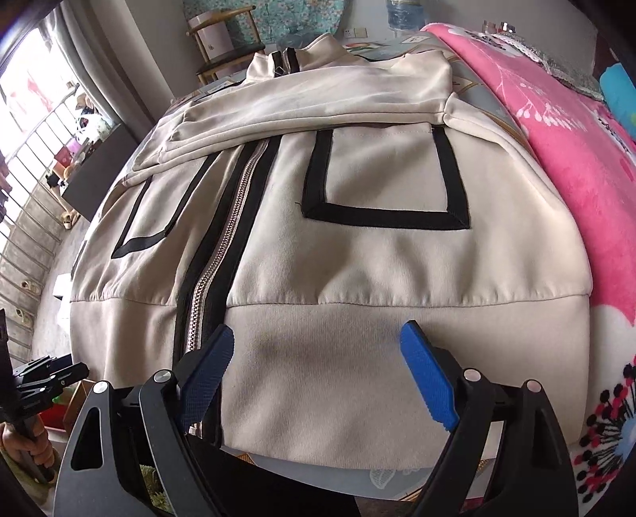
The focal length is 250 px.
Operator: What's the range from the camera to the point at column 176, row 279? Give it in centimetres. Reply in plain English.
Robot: The point at column 176, row 279 is at a depth of 14.9 centimetres.
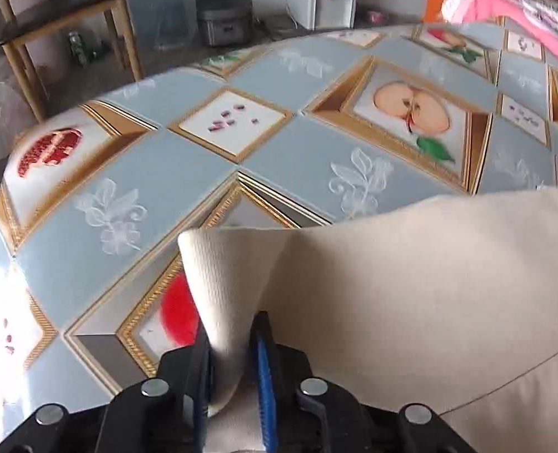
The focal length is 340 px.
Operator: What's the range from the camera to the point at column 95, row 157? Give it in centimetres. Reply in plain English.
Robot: The point at column 95, row 157 is at a depth of 21.4 centimetres.
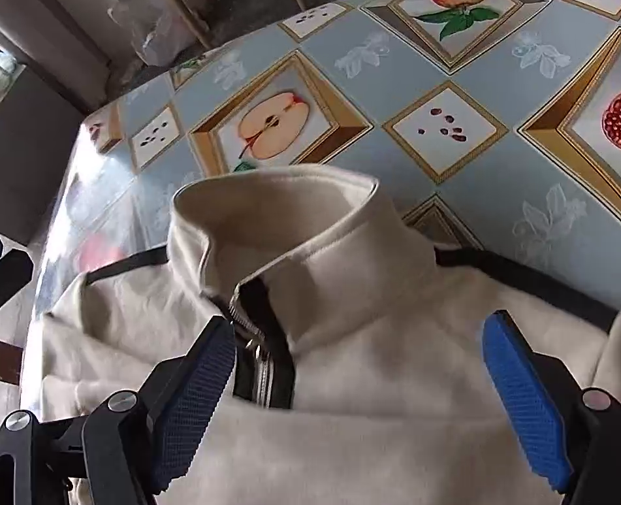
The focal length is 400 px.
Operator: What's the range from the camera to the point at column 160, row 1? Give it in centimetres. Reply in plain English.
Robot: The point at column 160, row 1 is at a depth of 114.4 centimetres.
